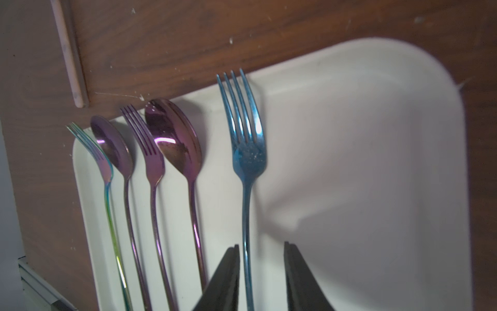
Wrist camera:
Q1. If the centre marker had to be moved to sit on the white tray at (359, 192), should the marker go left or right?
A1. right

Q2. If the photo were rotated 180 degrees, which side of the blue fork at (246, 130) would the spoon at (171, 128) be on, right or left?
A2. right

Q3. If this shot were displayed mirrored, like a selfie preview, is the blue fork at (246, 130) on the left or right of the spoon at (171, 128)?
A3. left

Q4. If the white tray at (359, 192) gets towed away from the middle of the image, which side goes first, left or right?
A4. right

